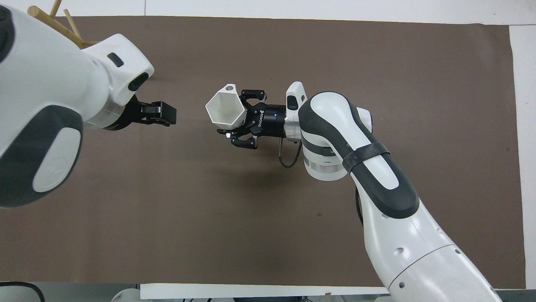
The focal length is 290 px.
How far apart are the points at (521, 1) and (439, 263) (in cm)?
99.8
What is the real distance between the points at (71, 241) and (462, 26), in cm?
133.5
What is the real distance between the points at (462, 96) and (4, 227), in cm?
141.9
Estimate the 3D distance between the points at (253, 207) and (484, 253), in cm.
68.4
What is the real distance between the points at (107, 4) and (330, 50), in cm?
70.7
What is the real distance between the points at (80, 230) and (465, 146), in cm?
114.9
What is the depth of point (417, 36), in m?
0.882
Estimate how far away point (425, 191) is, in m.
0.844
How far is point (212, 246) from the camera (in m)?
0.827
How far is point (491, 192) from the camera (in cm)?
84.4
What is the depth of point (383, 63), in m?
0.878
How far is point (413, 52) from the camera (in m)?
0.879
